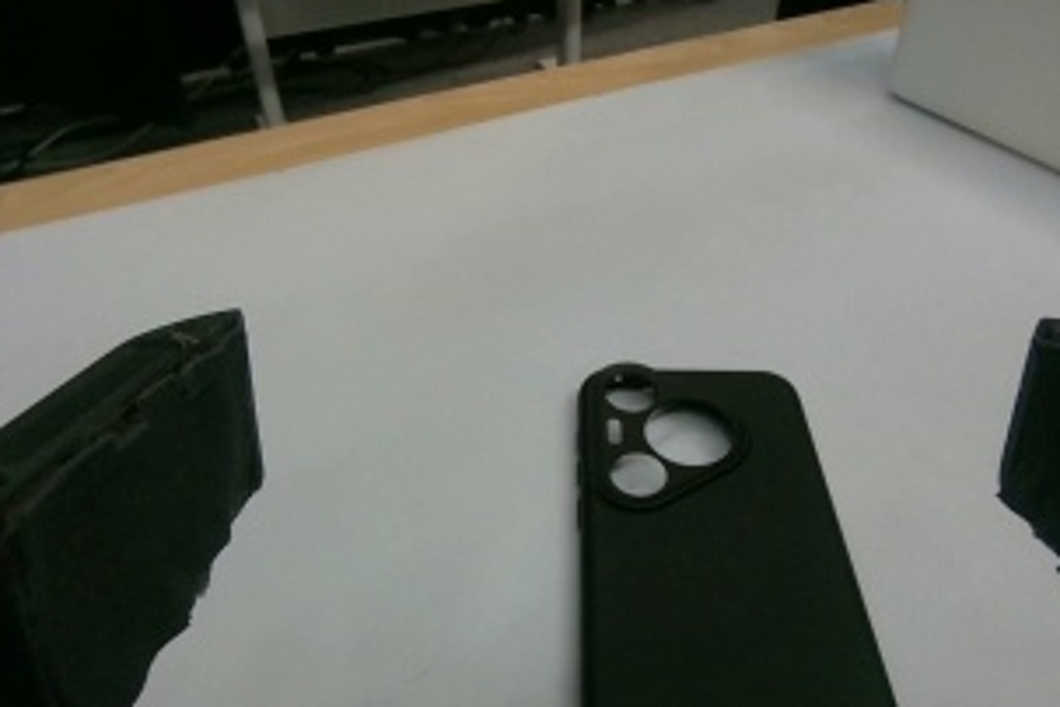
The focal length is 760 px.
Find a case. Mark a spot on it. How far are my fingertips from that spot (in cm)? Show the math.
Where the fingertips would meet: pixel (624, 366), depth: about 11.4 cm
Case: pixel (718, 561), depth: about 21.4 cm
Ahead = object depth - fingertip depth = 21.4 - 11.4 = 10.0 cm
Right of the fingertips: about 3.5 cm
Down from the fingertips: about 6.2 cm
Straight-line distance = sqrt(ahead^2 + right^2 + down^2) = sqrt(10.0^2 + 3.5^2 + 6.2^2) = 12.3 cm
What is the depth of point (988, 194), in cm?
39.3
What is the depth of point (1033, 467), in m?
0.087
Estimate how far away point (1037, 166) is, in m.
0.415
